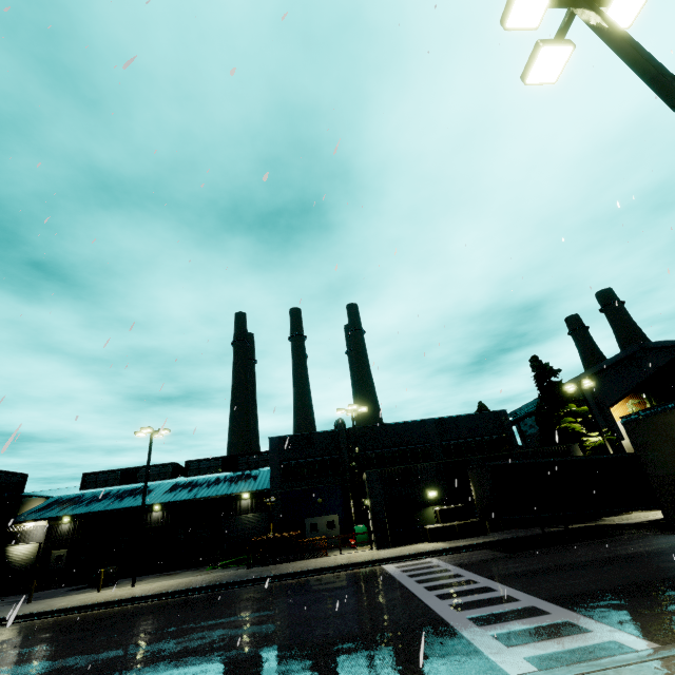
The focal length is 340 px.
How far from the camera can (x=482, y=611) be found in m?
9.09

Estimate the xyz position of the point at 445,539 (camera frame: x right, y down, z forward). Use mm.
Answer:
(7137, 13334, 22281)

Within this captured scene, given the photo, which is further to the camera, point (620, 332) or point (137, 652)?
point (620, 332)

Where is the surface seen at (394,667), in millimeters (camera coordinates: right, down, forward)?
(1134, 6504, 6660)

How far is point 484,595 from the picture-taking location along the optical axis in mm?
10461

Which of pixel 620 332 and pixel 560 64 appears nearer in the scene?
pixel 560 64

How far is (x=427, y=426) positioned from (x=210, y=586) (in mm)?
23559

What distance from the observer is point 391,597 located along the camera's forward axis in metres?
11.7

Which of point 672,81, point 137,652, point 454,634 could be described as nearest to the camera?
point 672,81

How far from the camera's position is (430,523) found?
2383cm

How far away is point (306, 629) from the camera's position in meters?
9.66

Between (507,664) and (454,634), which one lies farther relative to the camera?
(454,634)

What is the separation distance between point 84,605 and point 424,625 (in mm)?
18603

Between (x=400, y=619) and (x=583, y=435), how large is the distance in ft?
95.2

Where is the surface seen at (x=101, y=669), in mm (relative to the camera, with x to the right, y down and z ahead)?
(-6139, 8638, 8789)

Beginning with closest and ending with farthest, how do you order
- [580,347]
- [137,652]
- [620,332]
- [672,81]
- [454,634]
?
[672,81]
[454,634]
[137,652]
[620,332]
[580,347]

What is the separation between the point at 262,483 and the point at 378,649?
95.6ft

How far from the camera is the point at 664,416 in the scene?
8789mm

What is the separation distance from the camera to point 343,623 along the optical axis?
381 inches

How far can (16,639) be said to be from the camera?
13.3 m

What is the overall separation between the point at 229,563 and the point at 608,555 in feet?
80.5

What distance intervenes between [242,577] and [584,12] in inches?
992

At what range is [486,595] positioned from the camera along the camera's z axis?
10.4 meters
